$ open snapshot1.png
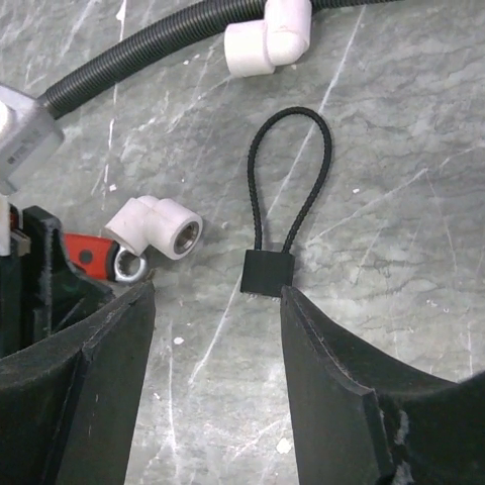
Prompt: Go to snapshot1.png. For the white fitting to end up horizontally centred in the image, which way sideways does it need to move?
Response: right

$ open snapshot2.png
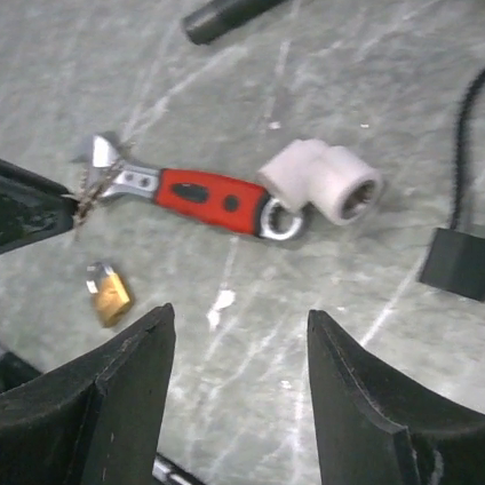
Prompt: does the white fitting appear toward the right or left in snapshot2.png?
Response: right

